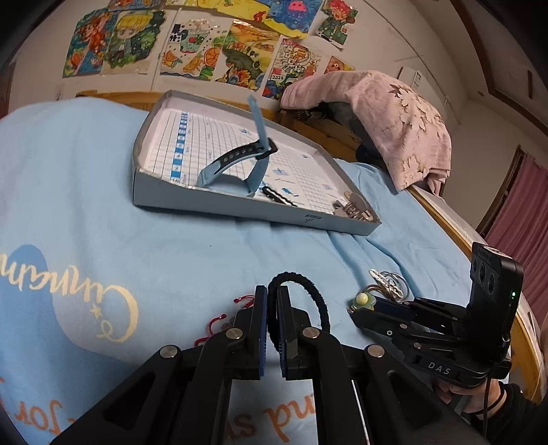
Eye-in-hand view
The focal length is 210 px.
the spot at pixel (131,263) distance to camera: 123 mm
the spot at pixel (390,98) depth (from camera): 452 mm
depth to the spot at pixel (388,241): 315 mm
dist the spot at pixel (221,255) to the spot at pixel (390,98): 654 mm
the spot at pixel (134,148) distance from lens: 138 mm
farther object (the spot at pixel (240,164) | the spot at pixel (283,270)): The spot at pixel (240,164)
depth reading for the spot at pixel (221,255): 168 mm
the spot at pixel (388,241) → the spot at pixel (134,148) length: 366 mm
